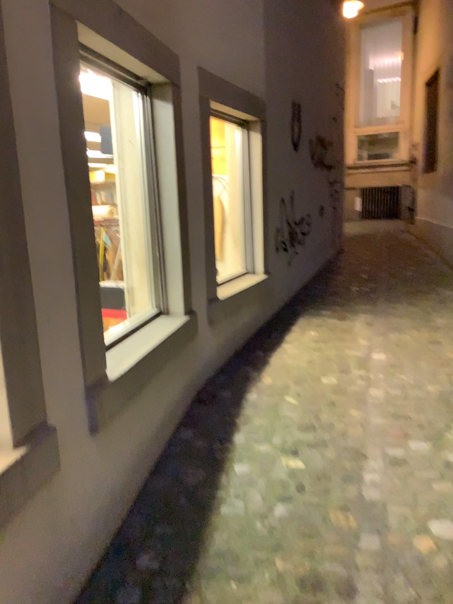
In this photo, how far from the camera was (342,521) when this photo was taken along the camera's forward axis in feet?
5.99

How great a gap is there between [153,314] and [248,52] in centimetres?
216

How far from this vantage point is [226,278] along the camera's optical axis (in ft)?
11.8

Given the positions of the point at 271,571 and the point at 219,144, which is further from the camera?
the point at 219,144

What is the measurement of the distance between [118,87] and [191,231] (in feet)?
2.70

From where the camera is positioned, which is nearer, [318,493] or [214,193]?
[318,493]

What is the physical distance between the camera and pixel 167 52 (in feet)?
7.68

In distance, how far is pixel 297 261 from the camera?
4.74 m

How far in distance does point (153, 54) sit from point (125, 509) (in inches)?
75.1

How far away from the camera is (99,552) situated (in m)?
1.72

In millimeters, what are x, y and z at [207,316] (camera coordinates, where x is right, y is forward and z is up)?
(-107, 2982, -125)

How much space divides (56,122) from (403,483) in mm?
1844

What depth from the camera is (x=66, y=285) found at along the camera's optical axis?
149 centimetres

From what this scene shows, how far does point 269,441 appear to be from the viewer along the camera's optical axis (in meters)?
2.36

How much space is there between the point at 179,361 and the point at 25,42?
1672 millimetres

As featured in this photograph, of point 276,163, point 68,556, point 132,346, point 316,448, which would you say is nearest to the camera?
point 68,556

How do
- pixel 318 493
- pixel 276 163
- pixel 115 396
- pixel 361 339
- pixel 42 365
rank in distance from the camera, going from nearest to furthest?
1. pixel 42 365
2. pixel 115 396
3. pixel 318 493
4. pixel 361 339
5. pixel 276 163

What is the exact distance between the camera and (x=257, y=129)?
154 inches

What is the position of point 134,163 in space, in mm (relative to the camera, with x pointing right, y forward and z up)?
(-477, 2607, 694)

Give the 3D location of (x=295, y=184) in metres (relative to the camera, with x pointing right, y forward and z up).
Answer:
(0.65, 4.65, 1.04)

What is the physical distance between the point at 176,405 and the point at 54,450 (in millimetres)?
1171

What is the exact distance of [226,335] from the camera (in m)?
3.26
